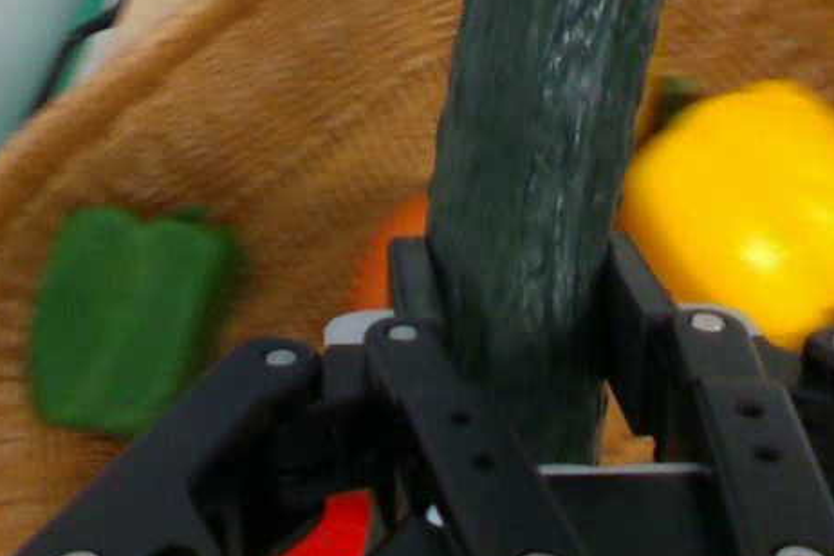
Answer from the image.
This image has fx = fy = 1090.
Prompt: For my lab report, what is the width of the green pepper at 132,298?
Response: Approximately 5.9 cm.

